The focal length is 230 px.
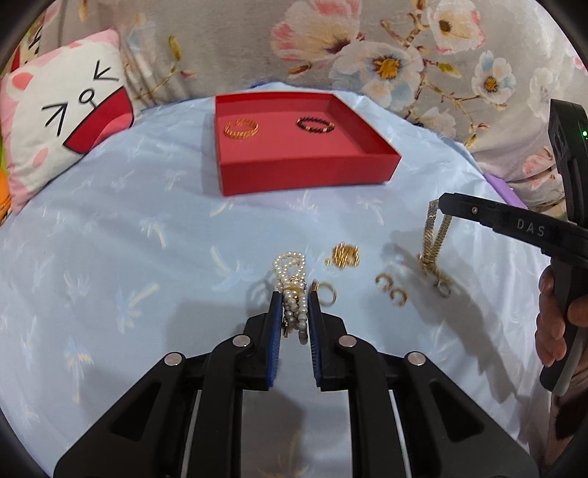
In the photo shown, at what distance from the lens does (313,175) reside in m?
0.263

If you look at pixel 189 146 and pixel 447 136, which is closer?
pixel 189 146

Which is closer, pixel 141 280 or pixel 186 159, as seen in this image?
pixel 141 280

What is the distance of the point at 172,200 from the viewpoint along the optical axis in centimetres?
23.3

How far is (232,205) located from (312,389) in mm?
196

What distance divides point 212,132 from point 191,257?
0.259m

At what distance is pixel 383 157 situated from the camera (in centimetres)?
27.2

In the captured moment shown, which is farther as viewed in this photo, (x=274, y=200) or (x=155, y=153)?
(x=155, y=153)

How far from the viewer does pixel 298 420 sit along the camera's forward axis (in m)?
0.115

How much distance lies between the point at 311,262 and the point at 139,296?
0.157 metres

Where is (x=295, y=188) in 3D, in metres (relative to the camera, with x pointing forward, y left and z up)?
(0.277, -0.002, 0.062)

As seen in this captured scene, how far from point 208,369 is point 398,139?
49.1cm

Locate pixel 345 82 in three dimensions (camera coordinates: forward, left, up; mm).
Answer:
(425, -119, 361)

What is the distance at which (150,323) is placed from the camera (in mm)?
141

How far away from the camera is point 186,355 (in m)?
0.133

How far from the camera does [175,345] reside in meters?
0.135

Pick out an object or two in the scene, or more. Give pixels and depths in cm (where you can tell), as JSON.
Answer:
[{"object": "gold bangle", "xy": [240, 129]}, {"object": "red tray", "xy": [308, 175], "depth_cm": 26.1}, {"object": "pearl bracelet", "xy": [290, 274]}, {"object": "cat-face cushion", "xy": [62, 121]}, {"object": "dark bead bracelet", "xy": [315, 125]}, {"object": "gold ring", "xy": [325, 293]}]

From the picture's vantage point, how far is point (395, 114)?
19.00 inches
